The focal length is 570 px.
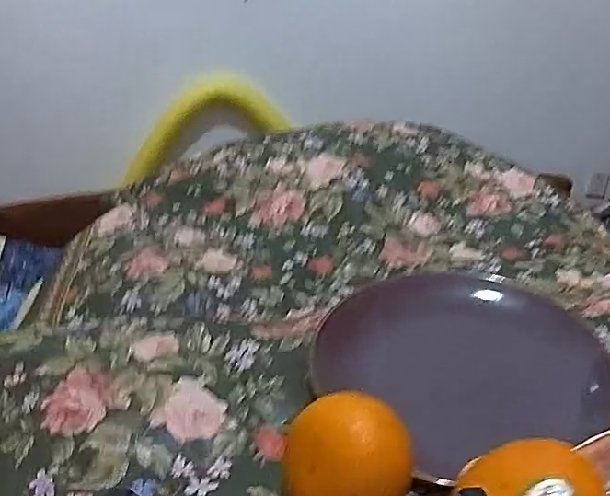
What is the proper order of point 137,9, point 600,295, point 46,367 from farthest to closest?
point 137,9 → point 600,295 → point 46,367

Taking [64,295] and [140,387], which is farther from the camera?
[64,295]

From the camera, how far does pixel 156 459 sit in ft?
0.865

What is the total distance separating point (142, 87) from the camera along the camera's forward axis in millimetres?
1455

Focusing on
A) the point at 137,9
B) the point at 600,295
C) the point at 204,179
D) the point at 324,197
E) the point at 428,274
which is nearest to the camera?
the point at 428,274

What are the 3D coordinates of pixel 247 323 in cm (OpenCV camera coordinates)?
(-4.0, 5.3, 39.6)

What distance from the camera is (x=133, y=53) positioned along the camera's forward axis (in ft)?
4.624

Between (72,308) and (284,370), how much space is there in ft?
0.949

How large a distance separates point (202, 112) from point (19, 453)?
1.315 meters

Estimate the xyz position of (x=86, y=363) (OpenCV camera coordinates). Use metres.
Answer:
(-0.139, 0.070, 0.335)

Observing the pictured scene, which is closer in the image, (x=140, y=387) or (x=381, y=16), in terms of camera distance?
(x=140, y=387)

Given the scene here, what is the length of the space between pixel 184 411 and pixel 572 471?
204 millimetres

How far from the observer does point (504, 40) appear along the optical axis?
1.530 meters

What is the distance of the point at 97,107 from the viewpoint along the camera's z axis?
1.454 meters

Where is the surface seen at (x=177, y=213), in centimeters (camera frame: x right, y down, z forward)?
(-15.1, -4.4, 66.4)

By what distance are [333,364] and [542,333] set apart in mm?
152

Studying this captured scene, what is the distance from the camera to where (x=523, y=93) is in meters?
1.615

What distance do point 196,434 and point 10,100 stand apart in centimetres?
144.2

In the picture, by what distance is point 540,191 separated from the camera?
714 millimetres

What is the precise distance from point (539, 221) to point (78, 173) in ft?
4.218

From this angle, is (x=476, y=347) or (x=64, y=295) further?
(x=64, y=295)

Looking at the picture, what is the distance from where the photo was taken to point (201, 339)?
14.59 inches

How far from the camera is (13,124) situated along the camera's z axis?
4.657 feet
